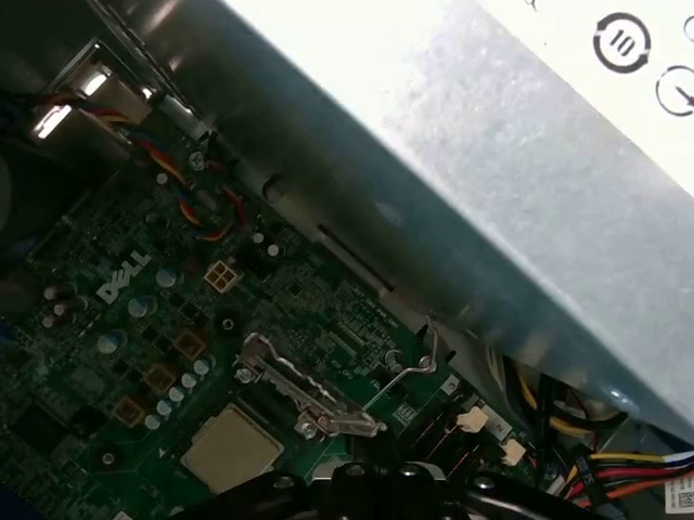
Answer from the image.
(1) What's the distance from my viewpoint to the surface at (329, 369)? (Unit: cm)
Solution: around 19 cm
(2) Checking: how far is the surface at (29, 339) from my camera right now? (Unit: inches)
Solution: around 7 in
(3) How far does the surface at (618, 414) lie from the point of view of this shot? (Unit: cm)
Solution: around 18 cm
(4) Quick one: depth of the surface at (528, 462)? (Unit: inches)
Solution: around 7 in
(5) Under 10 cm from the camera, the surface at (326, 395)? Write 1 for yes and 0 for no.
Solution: 0
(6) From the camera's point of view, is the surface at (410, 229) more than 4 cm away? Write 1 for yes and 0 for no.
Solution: 1
